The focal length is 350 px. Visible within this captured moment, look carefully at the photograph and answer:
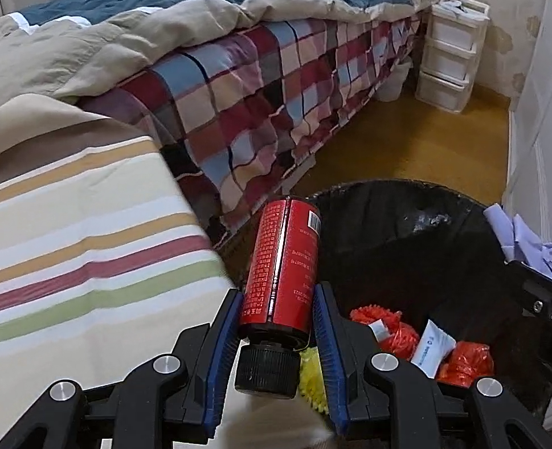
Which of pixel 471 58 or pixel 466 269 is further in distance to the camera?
pixel 471 58

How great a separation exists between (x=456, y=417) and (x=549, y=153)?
958 millimetres

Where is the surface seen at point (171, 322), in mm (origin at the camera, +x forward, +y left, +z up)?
(152, 48, -46)

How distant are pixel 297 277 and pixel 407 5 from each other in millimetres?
1340

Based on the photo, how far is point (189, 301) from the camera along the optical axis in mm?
160

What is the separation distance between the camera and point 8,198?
0.698 ft

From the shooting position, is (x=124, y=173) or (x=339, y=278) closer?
(x=124, y=173)

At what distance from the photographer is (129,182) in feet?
0.728

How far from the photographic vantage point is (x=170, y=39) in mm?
403

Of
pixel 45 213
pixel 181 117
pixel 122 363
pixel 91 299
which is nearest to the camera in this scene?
pixel 122 363

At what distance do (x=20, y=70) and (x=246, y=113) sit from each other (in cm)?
37.2

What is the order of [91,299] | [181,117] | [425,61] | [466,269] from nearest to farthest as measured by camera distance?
1. [91,299]
2. [466,269]
3. [181,117]
4. [425,61]

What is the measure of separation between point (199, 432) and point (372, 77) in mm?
1157

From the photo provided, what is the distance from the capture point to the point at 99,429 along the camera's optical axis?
0.062 metres

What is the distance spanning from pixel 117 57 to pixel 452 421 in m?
0.443

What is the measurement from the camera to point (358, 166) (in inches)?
49.04

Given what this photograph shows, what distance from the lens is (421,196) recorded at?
0.328 meters

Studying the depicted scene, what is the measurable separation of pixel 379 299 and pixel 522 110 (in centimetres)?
165.7

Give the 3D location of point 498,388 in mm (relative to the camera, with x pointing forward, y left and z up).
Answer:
(62, -51, -38)

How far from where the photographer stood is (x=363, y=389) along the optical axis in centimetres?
7.2

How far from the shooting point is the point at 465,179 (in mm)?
1206

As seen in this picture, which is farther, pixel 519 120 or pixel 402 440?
pixel 519 120

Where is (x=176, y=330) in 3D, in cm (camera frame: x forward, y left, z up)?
(14.9, 4.5, -4.8)
